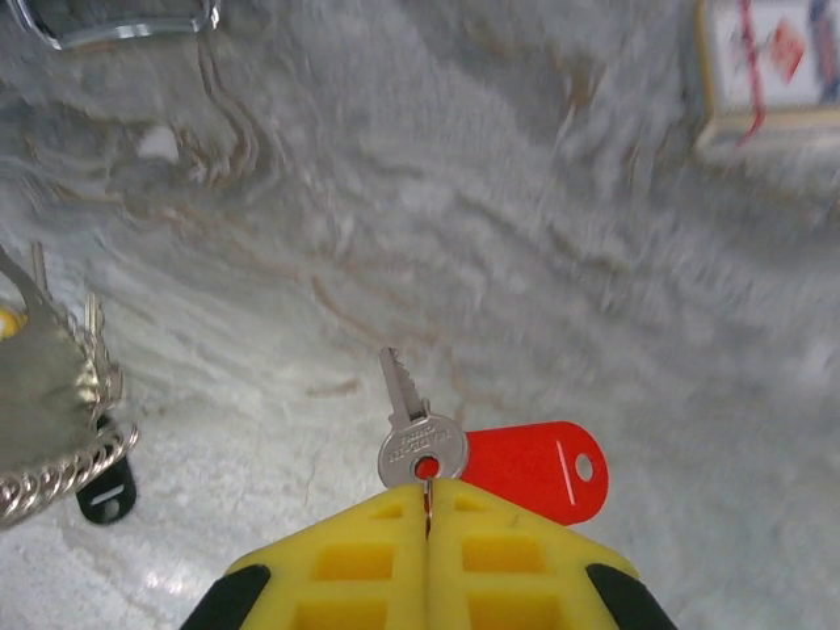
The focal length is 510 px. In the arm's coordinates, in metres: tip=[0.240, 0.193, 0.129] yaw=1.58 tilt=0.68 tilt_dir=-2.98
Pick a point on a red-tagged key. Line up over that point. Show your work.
Red-tagged key: pixel (420, 448)
Going straight down, the gripper lands at: (461, 470)
Offset right in the image ~ -0.002 m
Offset up in the image ~ 0.010 m
Image right, in the arm's axes = (cos(yaw), sin(yaw)) = (cos(1.58), sin(1.58)) = (-0.009, 1.000)
Image up, in the arm's axes = (-sin(yaw), cos(yaw)) = (-1.000, -0.009)
Move = offset right * image right + offset up * image up = -0.002 * (-0.009, 1.000) + 0.010 * (-1.000, -0.009) = (-0.010, -0.002) m
Goal = tip + move = (0.240, 0.193) + (-0.010, -0.002) = (0.230, 0.191) m
Distance to move = sqrt((-0.010)**2 + (-0.002)**2) = 0.010 m
Lined up before the move (within 0.02 m)? 0.010 < 0.02, so yes
